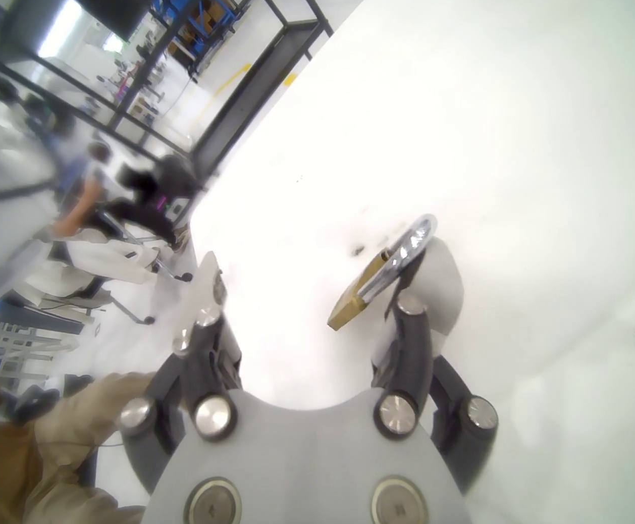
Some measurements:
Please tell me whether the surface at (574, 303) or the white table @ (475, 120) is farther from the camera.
The white table @ (475, 120)
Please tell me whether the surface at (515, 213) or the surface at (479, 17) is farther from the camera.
The surface at (479, 17)
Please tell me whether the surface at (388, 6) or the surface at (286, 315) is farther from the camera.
The surface at (388, 6)
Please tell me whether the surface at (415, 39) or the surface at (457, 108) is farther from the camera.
The surface at (415, 39)
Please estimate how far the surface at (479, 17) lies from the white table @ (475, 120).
Around 111 mm
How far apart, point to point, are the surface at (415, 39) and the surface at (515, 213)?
Around 205 mm
